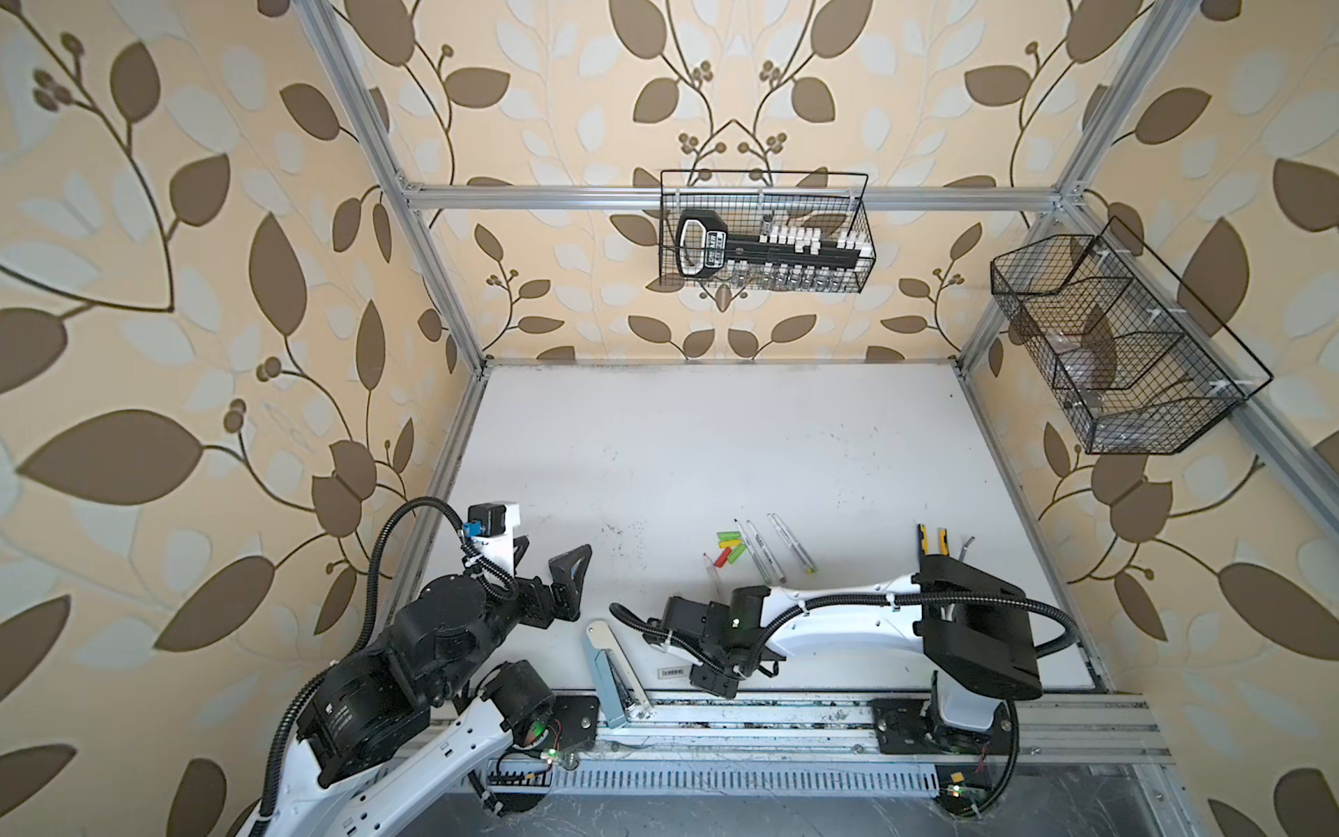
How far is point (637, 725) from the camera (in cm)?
76.5
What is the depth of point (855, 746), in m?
0.733
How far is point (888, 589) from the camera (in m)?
0.491
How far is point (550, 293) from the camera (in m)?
1.129
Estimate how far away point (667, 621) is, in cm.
62.8
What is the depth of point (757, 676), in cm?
80.2
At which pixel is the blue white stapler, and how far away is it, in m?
(623, 699), 0.753 m
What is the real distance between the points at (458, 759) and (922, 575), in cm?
56.0
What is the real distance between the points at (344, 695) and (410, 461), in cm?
65.9
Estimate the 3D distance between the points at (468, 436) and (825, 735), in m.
0.889
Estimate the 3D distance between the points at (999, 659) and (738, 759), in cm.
44.6
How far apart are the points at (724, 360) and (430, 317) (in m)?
0.673
